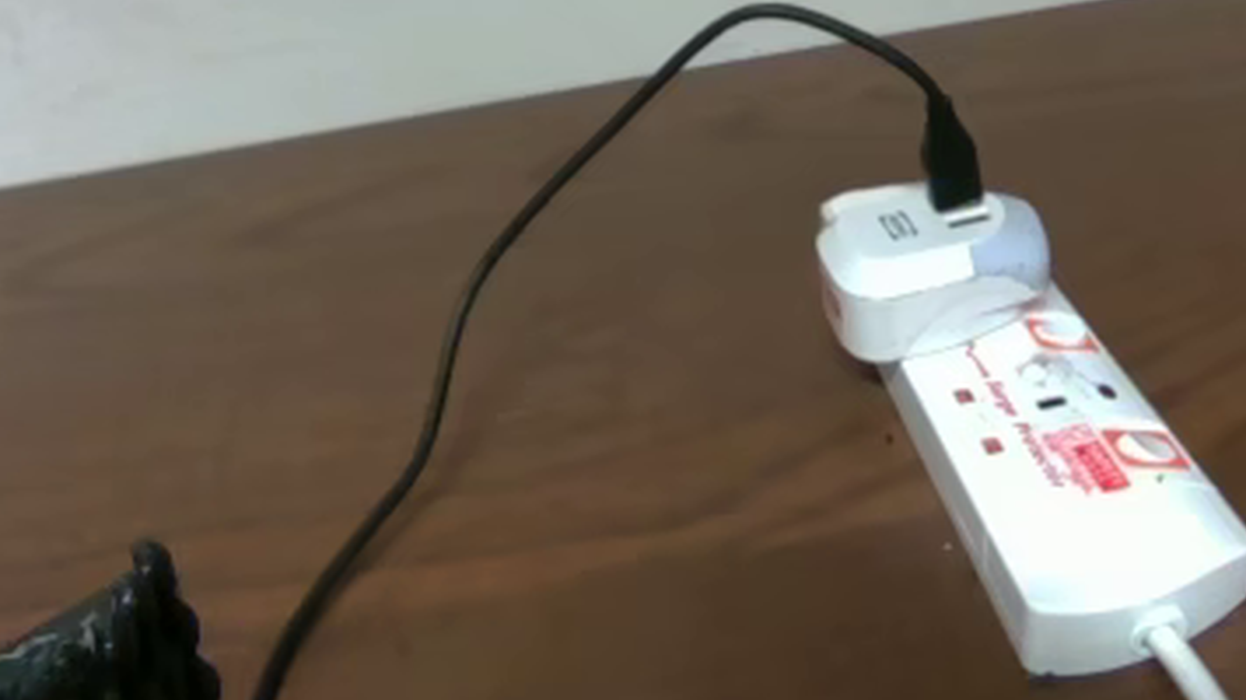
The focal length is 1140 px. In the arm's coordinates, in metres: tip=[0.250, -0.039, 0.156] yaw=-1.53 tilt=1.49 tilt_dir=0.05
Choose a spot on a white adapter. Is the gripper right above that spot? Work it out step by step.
White adapter: pixel (932, 271)
Spot straight below the gripper: below the picture
Error right in the picture ~ 0.045 m
Error up in the picture ~ 0.223 m
Picture right, in the arm's axes = (cos(yaw), sin(yaw)) = (cos(-1.53), sin(-1.53)) = (0.041, -0.999)
Picture up, in the arm's axes = (-sin(yaw), cos(yaw)) = (0.999, 0.041)
Move = error right * picture right + error up * picture up = 0.045 * (0.041, -0.999) + 0.223 * (0.999, 0.041) = (0.225, -0.036) m
Goal = tip + move = (0.250, -0.039) + (0.225, -0.036) = (0.475, -0.075) m
Distance to move = sqrt(0.225**2 + (-0.036)**2) = 0.228 m
Lined up (within 0.02 m)? 0.228 >= 0.02, so no
